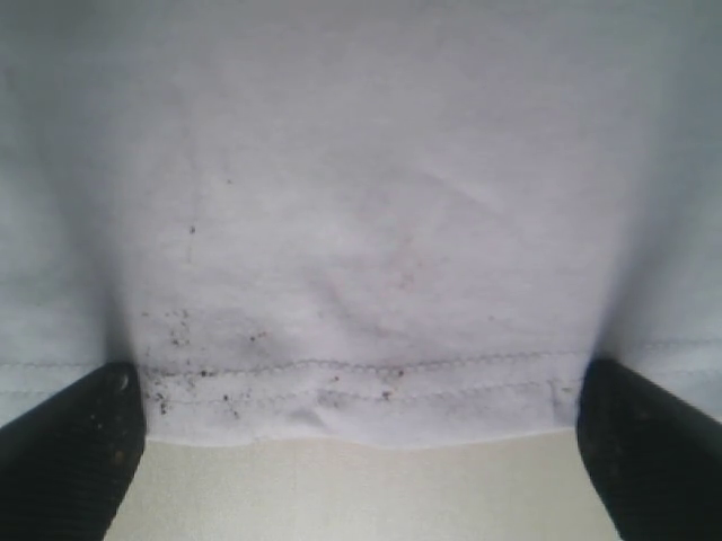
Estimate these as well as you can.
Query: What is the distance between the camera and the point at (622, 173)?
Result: 10.8 centimeters.
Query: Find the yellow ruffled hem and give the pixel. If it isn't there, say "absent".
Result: absent
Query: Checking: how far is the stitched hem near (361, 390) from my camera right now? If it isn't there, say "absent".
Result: 12.4 centimeters.
